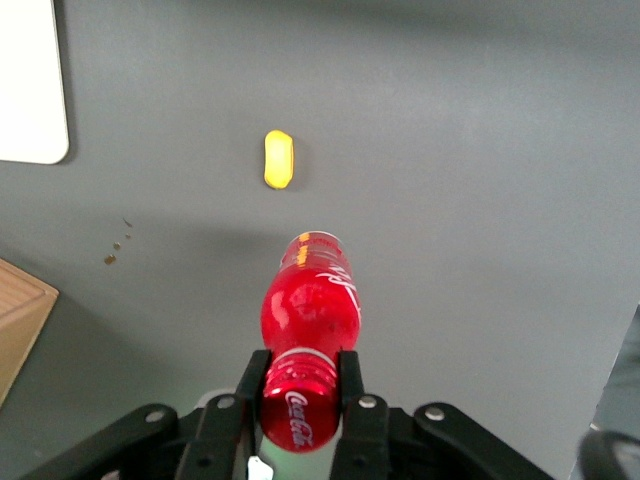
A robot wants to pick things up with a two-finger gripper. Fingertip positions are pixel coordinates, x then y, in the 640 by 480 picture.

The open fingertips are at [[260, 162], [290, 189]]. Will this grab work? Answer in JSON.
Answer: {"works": true}

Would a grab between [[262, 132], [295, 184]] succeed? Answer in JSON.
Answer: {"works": true}

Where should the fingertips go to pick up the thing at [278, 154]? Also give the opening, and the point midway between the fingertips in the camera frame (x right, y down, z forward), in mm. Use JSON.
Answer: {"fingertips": [[261, 158], [300, 160]], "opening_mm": 57, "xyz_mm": [-64, -118, 563]}

